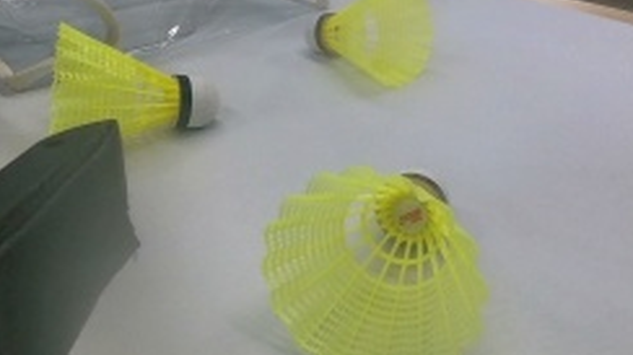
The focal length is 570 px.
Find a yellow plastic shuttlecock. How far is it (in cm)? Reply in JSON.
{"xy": [380, 291], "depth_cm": 18.6}
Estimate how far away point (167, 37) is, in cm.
40.3
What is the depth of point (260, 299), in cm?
18.9
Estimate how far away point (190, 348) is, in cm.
17.1
